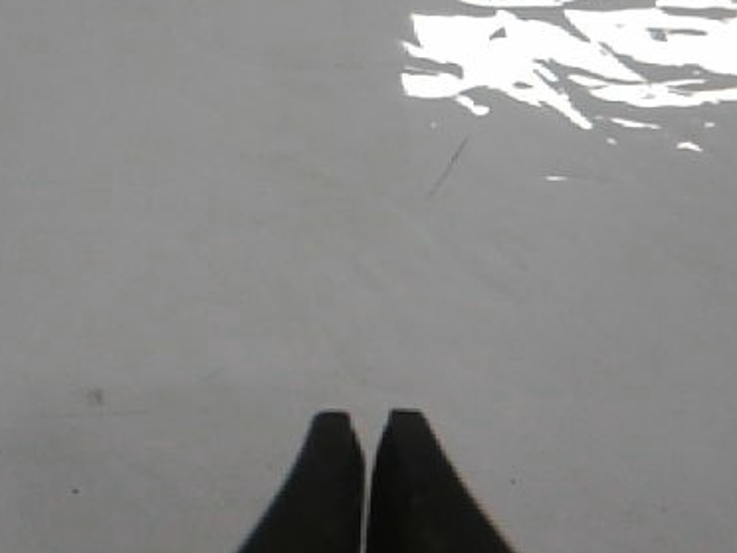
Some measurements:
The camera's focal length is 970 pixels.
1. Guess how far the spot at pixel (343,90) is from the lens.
22.0 cm
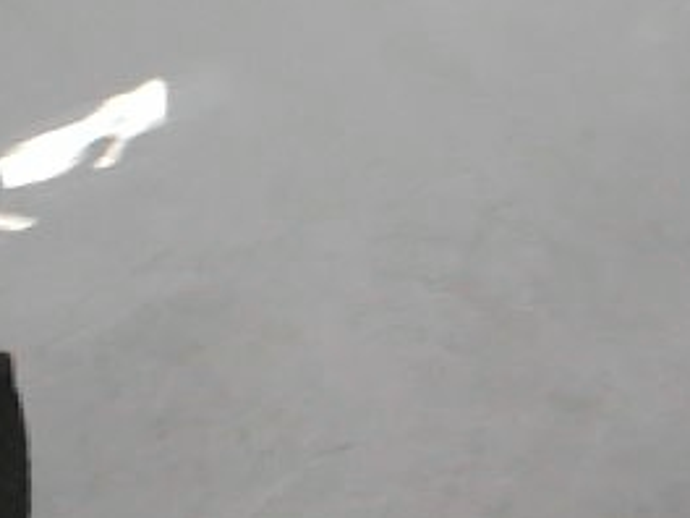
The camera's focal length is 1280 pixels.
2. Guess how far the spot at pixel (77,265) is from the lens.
18.0 cm
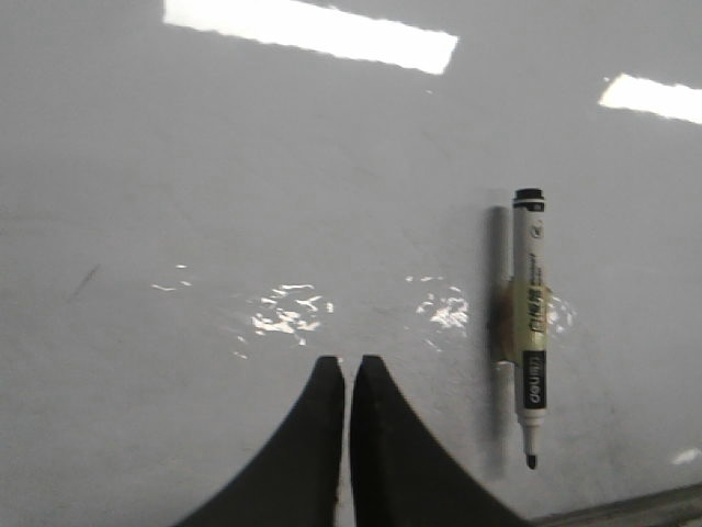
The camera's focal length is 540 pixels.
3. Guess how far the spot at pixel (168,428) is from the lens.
22.5 cm
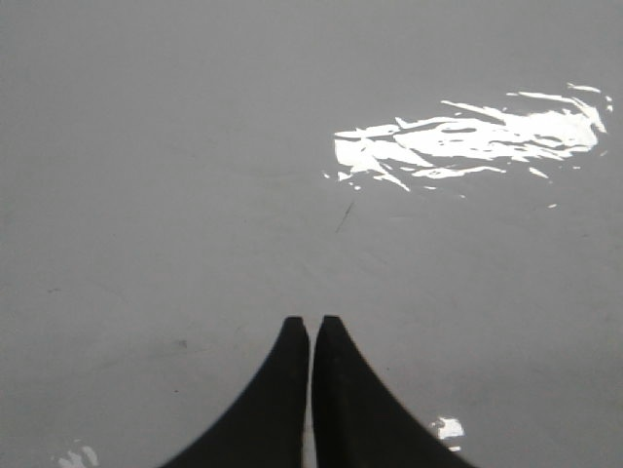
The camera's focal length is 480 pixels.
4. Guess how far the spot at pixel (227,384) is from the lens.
19.7 cm
